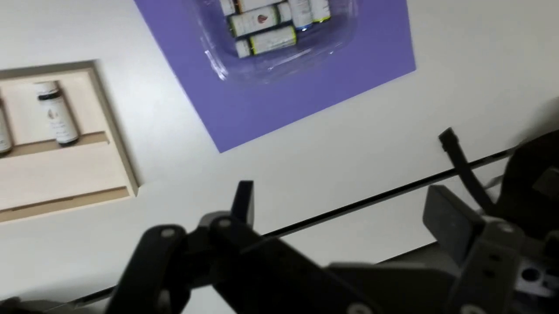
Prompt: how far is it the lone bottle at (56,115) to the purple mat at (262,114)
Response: 25.9 cm

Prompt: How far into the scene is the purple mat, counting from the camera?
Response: 47.2 cm

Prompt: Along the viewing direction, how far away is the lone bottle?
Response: 38.9 cm

